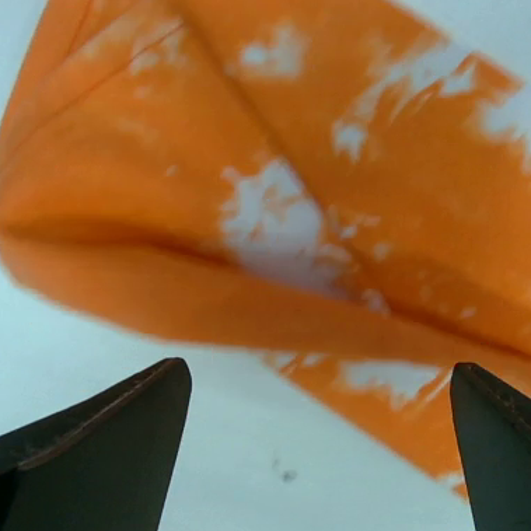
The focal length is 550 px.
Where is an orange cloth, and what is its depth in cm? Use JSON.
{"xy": [248, 156], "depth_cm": 23.6}
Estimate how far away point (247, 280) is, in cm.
23.8
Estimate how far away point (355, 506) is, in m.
0.311
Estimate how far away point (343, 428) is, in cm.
29.1
